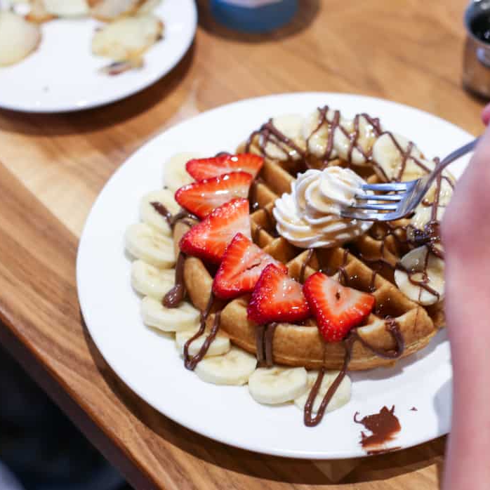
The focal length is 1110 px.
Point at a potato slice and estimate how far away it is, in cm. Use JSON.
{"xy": [127, 38], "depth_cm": 83.6}
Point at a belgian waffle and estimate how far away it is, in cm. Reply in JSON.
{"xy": [338, 262], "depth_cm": 66.6}
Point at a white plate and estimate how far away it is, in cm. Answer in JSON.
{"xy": [236, 404], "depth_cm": 62.0}
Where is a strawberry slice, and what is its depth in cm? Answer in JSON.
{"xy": [213, 192], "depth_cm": 68.7}
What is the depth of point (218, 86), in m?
0.840
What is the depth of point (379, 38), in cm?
88.6
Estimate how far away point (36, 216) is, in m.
0.736
